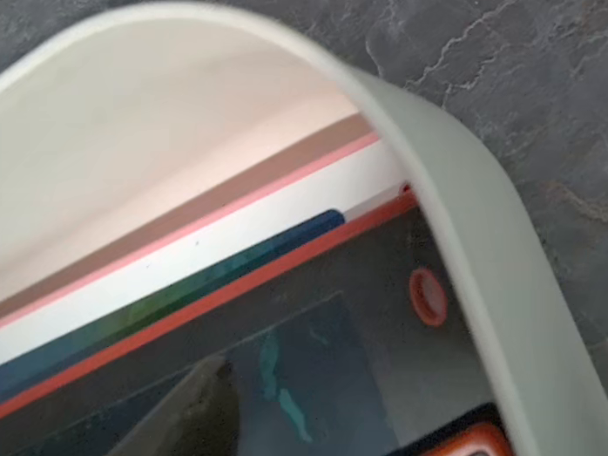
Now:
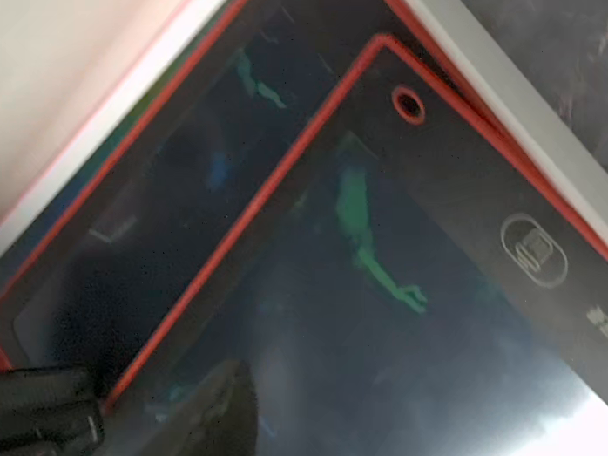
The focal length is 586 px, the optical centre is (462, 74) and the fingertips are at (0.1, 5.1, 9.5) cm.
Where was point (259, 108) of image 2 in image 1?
[273, 423]
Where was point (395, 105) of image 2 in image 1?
out of view
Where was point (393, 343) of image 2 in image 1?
out of view
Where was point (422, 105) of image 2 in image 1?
out of view
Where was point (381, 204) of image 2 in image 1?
out of view
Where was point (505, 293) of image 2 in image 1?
out of view
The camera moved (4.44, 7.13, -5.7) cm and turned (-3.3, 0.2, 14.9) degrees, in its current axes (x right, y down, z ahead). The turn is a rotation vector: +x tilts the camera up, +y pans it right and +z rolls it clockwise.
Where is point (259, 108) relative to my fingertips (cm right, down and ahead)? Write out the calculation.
In image 1: (273, 423)
Lens distortion: small
With the camera's turn undone = (273, 423) rotated by (3.3, -0.2, -14.9) degrees = (366, 415)
Parallax in y = 415 − 108 = 307 px
Pixels from centre = 415 − 74 = 341 px
Depth = (focal length × move down − pixels from centre × move ahead) ÷ parallax = (586 × 7.13 − 341 × (-5.7)) ÷ 307 = (4178.18 − (-1943.7)) ÷ 307 = 6121.88 ÷ 307 = 19.9 cm
Right of the camera = (x − centre x) × depth ÷ focal length = (259 − 462) × 19.9 ÷ 586 = -6.9 cm
Down from the camera = (y − centre y) × depth ÷ focal length = (108 − 74) × 19.9 ÷ 586 = 1.2 cm
From the fingertips = (right, down, depth) − fingertips = (-6.9, 1.2, 19.9) − (0.1, 5.1, 9.5) = (-7.0, -3.9, 10.4) cm
Would the fingertips close on that exact spot? no
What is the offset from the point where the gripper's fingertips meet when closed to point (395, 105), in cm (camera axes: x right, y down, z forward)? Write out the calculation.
In image 1: out of view, so can't triangulate
Depth by eye ≈ 17.5 cm
Right of the camera = (x − centre x) × depth ÷ focal length = (395 − 462) × 17.5 ÷ 586 = -2.0 cm
Down from the camera = (y − centre y) × depth ÷ focal length = (105 − 74) × 17.5 ÷ 586 = 0.9 cm
From the fingertips = (right, down, depth) − fingertips = (-2.0, 0.9, 17.5) − (0.1, 5.1, 9.5) = (-2.1, -4.2, 8.0) cm
Would the fingertips close on that exact spot? no
